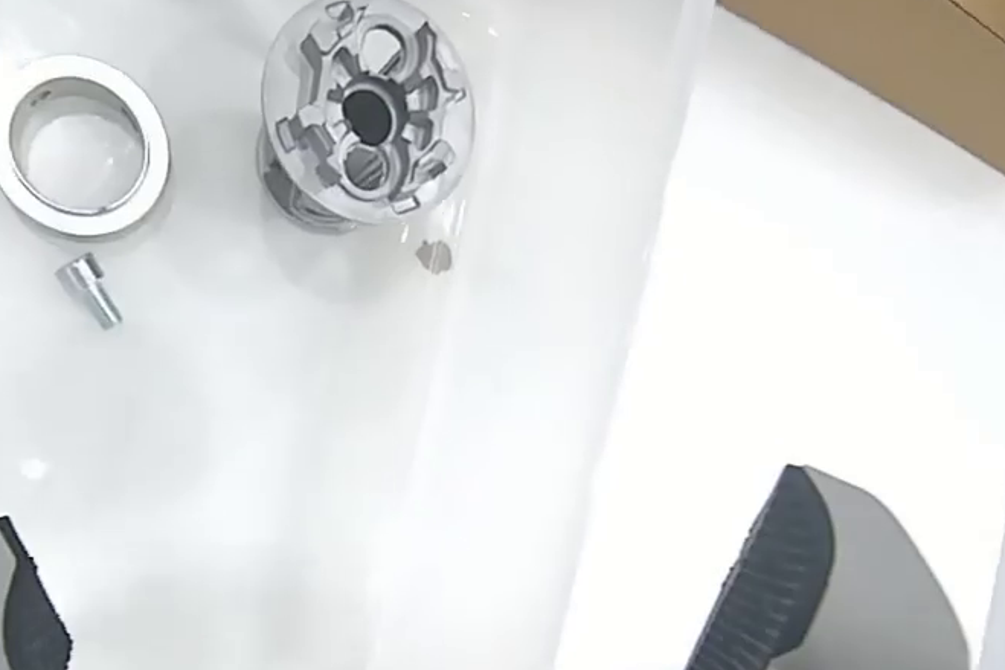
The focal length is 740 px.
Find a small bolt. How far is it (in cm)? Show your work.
Pixel: (86, 278)
Opposite edges: (73, 260), (107, 328)
Size in pixels = √((107 - 73)² + (328 - 260)²) = 76 px
Physical size ≈ 2.3 cm
Depth = focal length × physical size / size in pixels = 740 × 2.3 / 76 = 22.4 cm
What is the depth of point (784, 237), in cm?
31.7
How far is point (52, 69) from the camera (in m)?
0.20
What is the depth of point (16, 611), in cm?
9.7
